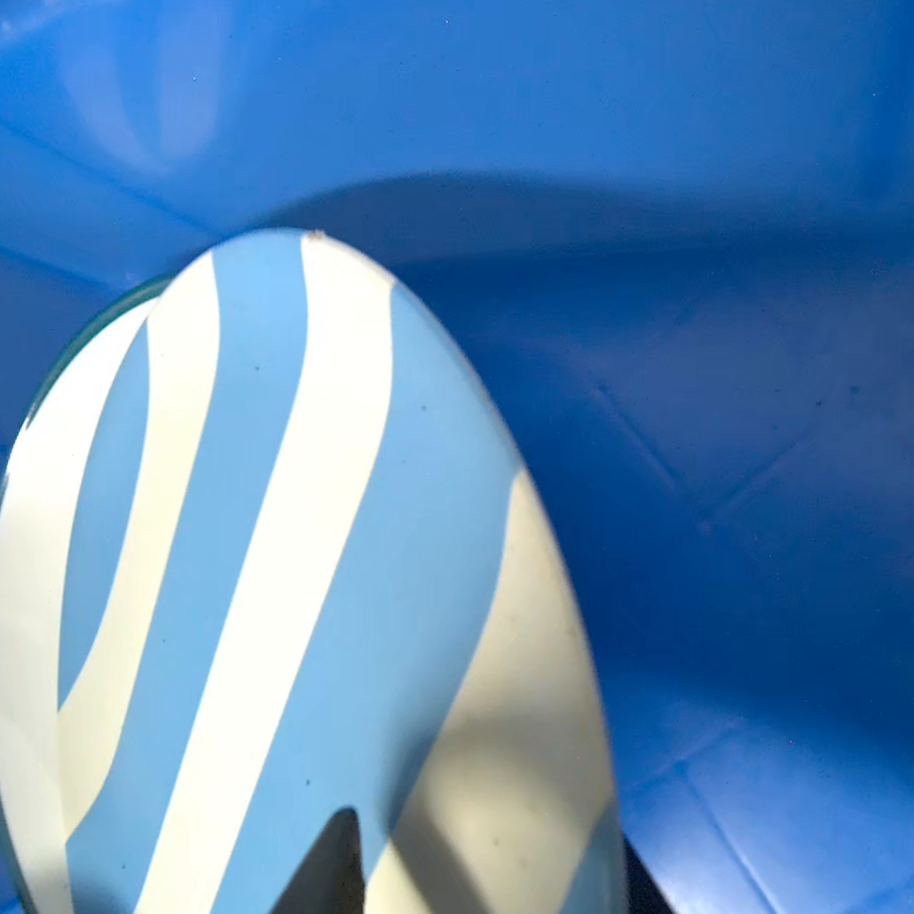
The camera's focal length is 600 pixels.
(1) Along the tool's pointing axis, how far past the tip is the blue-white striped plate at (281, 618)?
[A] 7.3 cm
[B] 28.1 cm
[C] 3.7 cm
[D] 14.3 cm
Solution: C
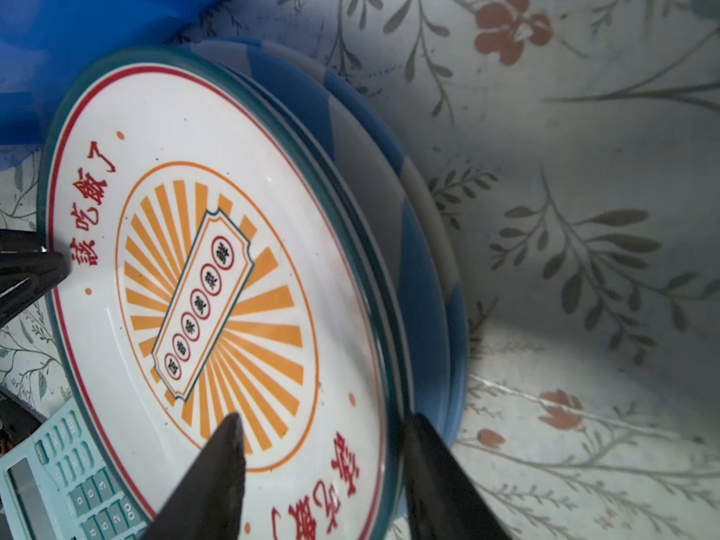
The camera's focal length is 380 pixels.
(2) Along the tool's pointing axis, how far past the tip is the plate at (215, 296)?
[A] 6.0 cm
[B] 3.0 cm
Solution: A
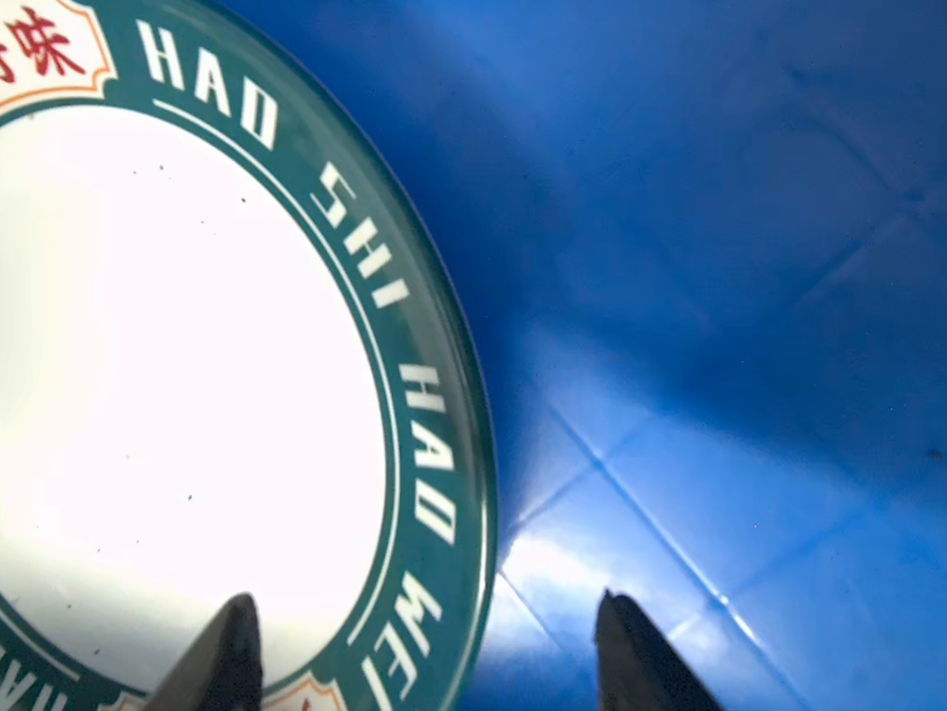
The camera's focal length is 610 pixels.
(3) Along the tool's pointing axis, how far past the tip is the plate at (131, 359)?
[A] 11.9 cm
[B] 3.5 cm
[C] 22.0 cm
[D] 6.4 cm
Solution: D
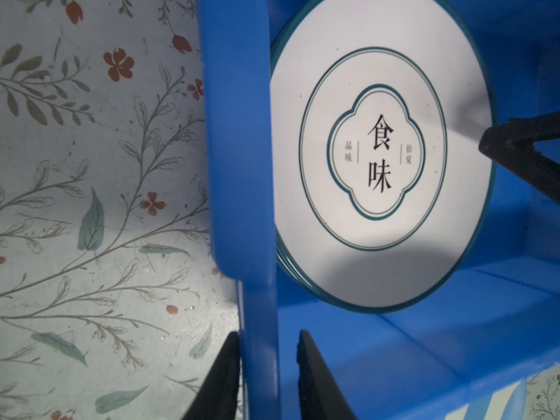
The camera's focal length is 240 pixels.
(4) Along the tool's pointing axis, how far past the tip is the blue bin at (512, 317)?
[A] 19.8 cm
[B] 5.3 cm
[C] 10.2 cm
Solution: B
